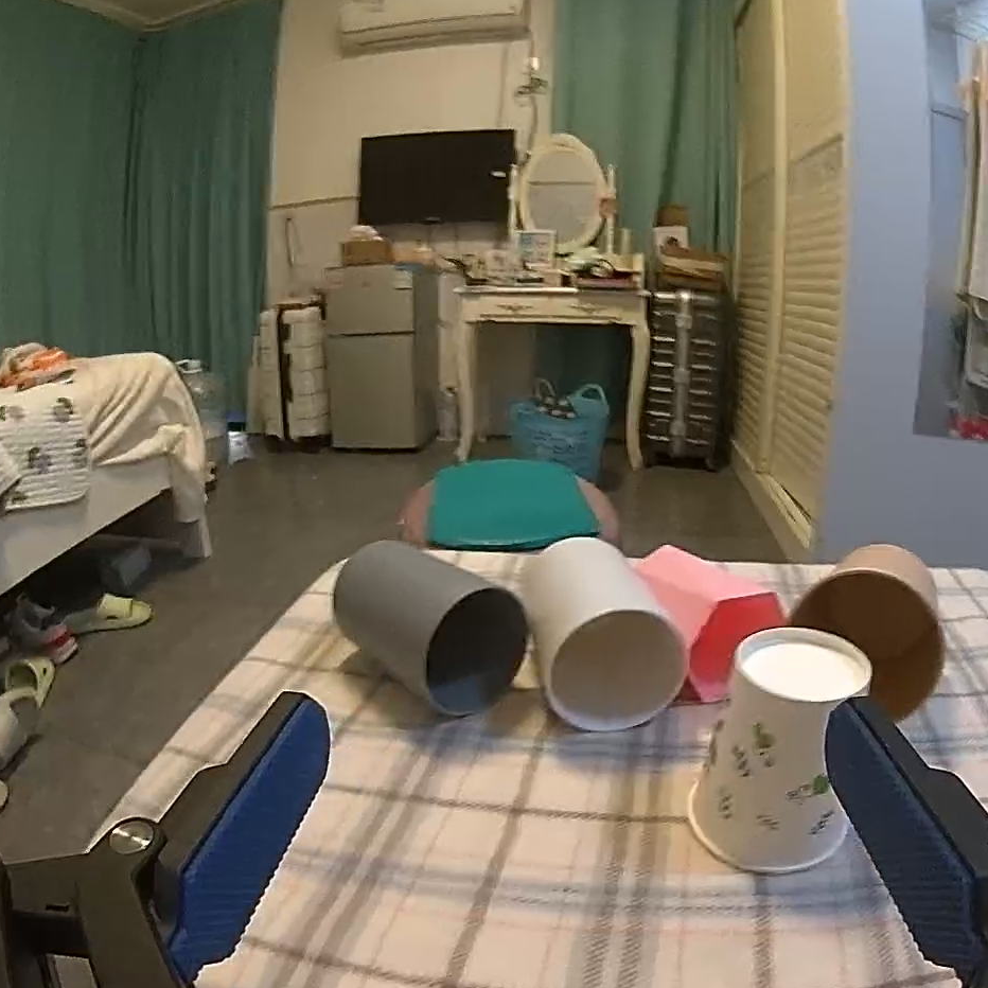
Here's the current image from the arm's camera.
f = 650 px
Prompt: Moving straight from the camera at a steady speed, which of the brown cup seen at (884, 624) or the white cup seen at (766, 811) would be reached sooner?
Response: the white cup

Prompt: Suppose the robot spins its wrist half a turn around the camera's viewing axis. Would the grey cup seen at (460, 644) then appear left or right of the brown cup seen at (884, 624)?
Response: right

Prompt: In a mirrored copy of the camera image, which side of the brown cup seen at (884, 624) would the grey cup seen at (460, 644) appear on: left or right?
Response: right

Prompt: To turn away from the white cup seen at (766, 811), should the wrist camera pan right or left?
Response: left

Prompt: Subtracting the camera distance of the brown cup seen at (884, 624) from that of the white cup seen at (766, 811), is the result positive or negative?
Response: negative

